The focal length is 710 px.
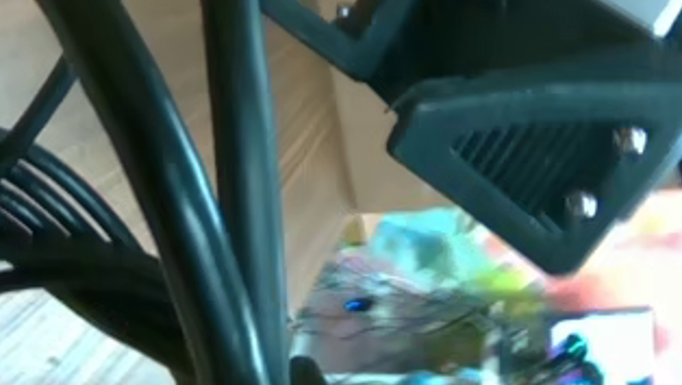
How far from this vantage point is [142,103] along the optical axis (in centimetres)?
6.0

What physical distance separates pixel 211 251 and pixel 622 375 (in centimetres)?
242.8

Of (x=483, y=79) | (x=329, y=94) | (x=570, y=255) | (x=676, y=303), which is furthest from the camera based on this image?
(x=676, y=303)

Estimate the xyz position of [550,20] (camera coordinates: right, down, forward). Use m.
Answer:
(0.062, -0.051, 0.213)

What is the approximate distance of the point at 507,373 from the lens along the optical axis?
2.346m

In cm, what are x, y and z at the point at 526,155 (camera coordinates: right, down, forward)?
(4.6, -1.0, 18.0)

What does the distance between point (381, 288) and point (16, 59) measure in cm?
244.3

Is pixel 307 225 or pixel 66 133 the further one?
pixel 307 225

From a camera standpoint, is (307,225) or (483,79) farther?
(307,225)

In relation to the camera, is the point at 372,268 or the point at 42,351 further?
the point at 372,268

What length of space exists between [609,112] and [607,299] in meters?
2.415

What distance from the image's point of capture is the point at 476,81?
164 millimetres

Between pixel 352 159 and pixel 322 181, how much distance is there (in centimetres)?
11.6

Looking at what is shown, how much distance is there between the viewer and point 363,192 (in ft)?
3.373

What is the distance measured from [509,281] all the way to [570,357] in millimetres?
377

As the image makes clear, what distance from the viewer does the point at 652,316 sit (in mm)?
2368

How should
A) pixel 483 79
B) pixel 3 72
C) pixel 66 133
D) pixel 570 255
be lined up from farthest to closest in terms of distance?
pixel 66 133
pixel 3 72
pixel 570 255
pixel 483 79

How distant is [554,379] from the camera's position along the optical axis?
2268 millimetres

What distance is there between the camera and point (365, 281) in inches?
109.71

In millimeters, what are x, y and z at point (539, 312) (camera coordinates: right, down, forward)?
(678, 407, 2554)

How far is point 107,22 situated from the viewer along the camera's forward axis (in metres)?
0.061

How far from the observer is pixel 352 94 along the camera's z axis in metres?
0.970

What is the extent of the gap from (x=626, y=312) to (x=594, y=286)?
0.419 ft
